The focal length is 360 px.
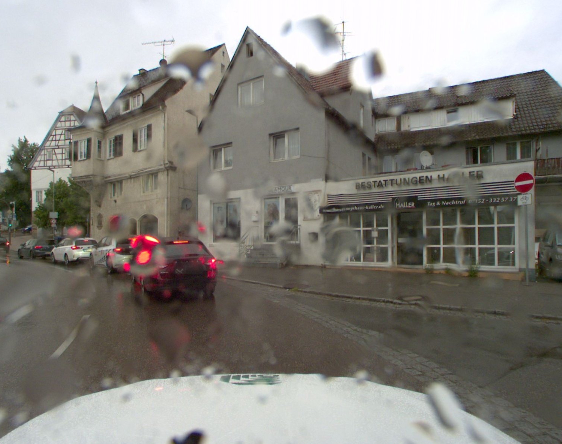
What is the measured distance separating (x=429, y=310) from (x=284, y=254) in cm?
832

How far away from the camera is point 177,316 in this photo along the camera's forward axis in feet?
25.6

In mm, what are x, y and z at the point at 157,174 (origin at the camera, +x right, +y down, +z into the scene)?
(-7897, -2958, 22526)

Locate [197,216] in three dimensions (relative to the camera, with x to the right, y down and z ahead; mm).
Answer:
(-4648, -279, 19561)

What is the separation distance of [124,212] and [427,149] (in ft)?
66.4

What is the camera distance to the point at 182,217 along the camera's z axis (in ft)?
73.5

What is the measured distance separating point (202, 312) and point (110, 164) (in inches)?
812

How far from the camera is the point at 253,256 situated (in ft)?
54.1

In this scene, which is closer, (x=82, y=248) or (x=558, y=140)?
(x=82, y=248)

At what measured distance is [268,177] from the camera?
17613 mm

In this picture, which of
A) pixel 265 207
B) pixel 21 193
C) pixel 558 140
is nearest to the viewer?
pixel 265 207

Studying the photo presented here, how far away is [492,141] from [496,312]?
1798 cm

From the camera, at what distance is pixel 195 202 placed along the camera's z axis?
2367cm

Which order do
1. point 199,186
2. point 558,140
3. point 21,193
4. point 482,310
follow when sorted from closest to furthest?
point 482,310
point 199,186
point 558,140
point 21,193

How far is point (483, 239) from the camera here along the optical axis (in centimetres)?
1338

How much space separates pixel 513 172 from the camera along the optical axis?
1274 centimetres

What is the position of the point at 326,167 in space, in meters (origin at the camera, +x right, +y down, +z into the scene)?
(1.87, -2.31, 16.14)

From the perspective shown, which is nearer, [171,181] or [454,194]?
[454,194]

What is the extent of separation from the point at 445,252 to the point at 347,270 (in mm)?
3528

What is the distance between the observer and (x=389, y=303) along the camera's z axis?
27.1 ft

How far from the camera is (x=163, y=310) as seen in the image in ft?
24.9

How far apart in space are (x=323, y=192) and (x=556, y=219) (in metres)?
14.0

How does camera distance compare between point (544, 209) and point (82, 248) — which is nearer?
point (82, 248)
